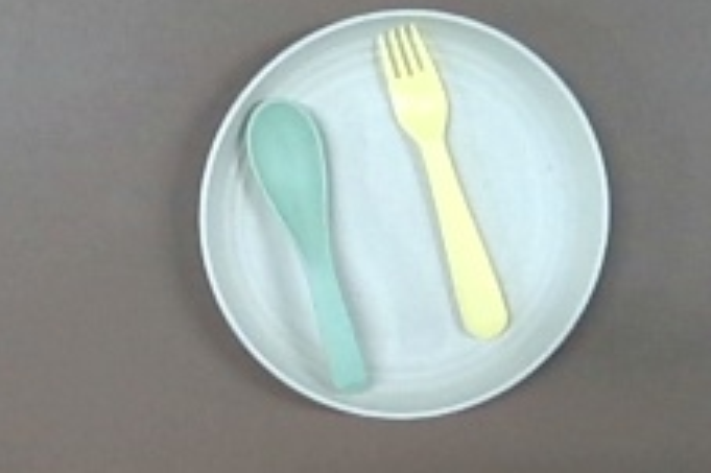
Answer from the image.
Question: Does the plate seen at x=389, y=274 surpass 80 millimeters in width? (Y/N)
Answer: Y.

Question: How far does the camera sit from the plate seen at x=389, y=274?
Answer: 61.9 centimeters.

